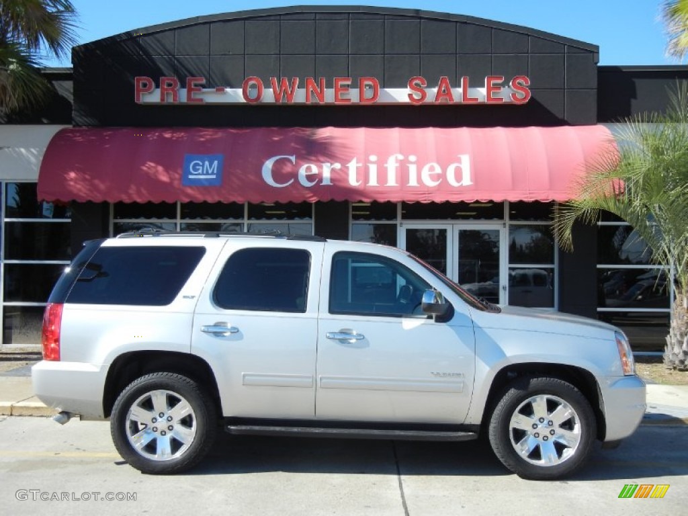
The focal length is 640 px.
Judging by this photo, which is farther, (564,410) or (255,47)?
(255,47)

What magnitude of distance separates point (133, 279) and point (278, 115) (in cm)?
689

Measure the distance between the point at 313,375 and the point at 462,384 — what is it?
1227 mm

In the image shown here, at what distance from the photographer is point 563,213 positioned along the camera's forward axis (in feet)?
36.4

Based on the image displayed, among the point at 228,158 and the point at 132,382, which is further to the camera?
the point at 228,158

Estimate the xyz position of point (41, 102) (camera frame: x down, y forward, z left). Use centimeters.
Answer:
(-297, 1216, 576)

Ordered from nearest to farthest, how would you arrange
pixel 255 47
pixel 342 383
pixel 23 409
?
pixel 342 383 < pixel 23 409 < pixel 255 47

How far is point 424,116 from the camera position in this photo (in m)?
11.8

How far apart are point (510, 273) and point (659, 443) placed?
5376 mm

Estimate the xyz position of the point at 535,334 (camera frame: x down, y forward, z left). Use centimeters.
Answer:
(64, 531, -160)

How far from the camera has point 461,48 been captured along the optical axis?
11719 millimetres

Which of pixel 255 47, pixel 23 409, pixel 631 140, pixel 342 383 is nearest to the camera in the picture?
pixel 342 383

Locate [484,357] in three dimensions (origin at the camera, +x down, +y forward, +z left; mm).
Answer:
(819, 5230, -1149)

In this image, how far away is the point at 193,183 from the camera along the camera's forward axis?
10.7 meters

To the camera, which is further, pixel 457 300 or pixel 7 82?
pixel 7 82

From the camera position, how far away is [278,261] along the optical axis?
5.59 metres

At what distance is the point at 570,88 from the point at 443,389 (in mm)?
8320

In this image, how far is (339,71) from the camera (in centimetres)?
1180

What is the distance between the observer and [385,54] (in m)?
11.8

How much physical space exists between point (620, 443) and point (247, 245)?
3.63 metres

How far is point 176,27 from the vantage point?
39.3 ft

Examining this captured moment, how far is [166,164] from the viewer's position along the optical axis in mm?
10820

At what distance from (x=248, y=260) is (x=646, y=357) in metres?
8.66
